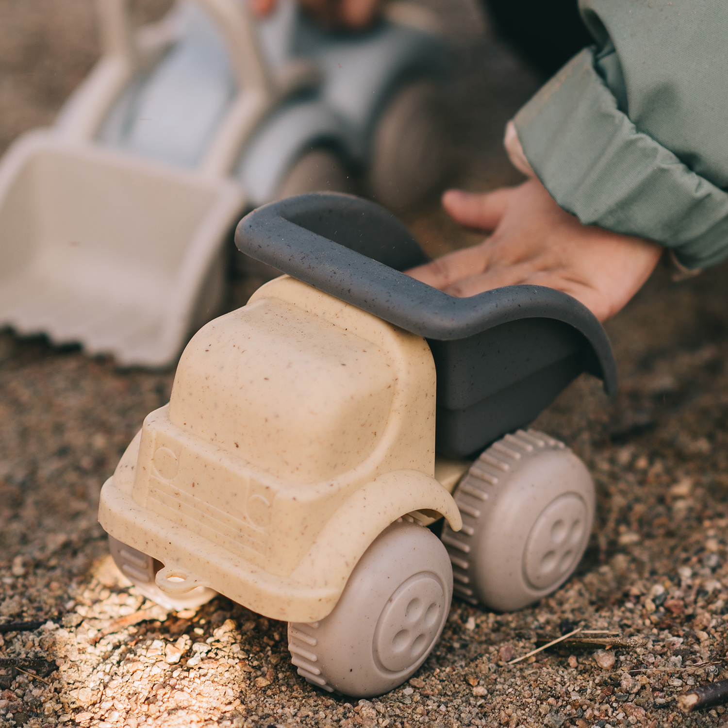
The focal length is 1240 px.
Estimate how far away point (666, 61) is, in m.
0.406
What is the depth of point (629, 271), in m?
0.442
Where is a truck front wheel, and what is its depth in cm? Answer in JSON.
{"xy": [380, 617], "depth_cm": 37.1}
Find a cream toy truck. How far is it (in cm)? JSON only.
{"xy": [357, 448], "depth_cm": 37.1}
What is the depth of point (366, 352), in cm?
37.6
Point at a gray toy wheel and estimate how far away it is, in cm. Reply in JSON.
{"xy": [520, 522], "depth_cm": 40.6}
